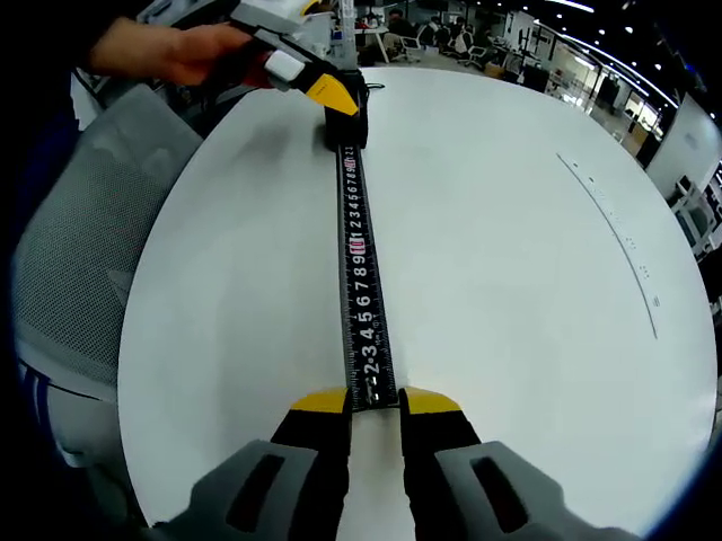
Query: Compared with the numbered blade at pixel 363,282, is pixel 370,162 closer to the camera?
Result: No
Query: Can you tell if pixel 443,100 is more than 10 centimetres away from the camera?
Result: Yes
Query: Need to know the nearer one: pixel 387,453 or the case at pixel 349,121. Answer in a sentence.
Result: The nearer to the camera, of pixel 387,453 and the case at pixel 349,121, is pixel 387,453.
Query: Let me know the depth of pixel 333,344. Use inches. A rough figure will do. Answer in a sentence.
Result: In this image, the depth of pixel 333,344 is roughly 6 inches.
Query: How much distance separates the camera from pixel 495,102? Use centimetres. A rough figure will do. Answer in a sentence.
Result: Along the camera's viewing axis, pixel 495,102 is 34 centimetres out.
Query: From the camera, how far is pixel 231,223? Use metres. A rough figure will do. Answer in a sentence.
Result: In camera coordinates, pixel 231,223 has a depth of 0.20 metres.
